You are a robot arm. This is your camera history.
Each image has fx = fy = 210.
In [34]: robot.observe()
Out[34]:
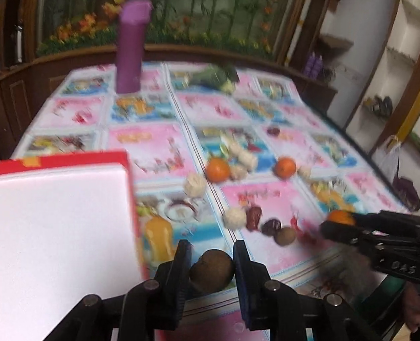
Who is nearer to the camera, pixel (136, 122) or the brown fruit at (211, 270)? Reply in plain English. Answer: That's the brown fruit at (211, 270).
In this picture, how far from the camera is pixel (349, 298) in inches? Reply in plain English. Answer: 6.5 inches from the camera.
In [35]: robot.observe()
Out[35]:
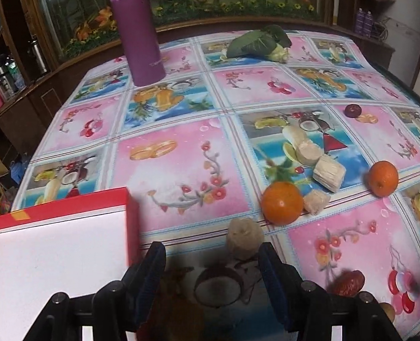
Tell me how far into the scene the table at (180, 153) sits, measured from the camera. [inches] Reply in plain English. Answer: Around 8.2 inches.
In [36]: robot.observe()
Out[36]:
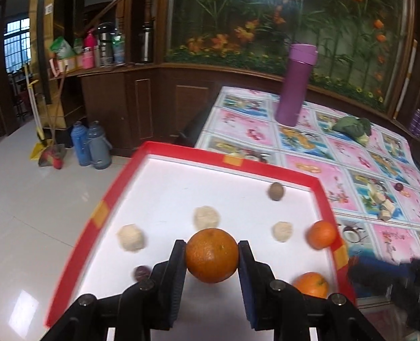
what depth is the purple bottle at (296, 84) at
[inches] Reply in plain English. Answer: The depth is 17.2 inches.
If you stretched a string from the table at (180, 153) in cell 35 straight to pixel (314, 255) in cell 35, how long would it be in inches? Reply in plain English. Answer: About 6.1 inches.
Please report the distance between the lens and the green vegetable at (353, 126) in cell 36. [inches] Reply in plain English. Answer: It's 19.6 inches away.
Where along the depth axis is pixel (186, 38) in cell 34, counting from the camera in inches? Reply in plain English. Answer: That's 45.9 inches.
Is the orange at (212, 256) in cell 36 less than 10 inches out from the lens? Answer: yes
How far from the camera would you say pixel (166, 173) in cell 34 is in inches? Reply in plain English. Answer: 10.4 inches or so.
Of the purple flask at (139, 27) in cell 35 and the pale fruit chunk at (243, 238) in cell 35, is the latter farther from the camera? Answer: no
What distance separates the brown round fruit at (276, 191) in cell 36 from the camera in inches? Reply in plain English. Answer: About 10.1 inches from the camera.
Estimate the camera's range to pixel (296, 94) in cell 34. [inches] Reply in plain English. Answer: Roughly 26.8 inches from the viewpoint.
